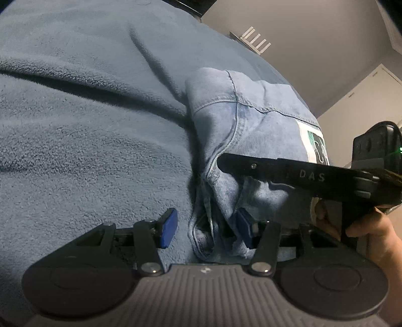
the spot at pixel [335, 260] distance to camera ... 0.057 m.
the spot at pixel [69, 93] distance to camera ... 0.129 m.
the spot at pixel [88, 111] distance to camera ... 0.138 m.
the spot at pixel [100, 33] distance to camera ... 0.200 m.
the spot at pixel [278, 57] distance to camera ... 1.827 m.
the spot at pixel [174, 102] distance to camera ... 0.220 m.
